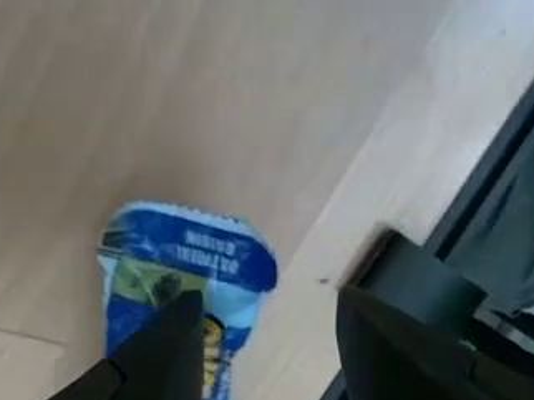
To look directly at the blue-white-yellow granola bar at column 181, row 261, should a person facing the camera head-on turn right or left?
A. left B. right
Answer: B. right
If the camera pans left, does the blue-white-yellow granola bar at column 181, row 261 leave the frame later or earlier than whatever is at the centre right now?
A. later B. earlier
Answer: A. later
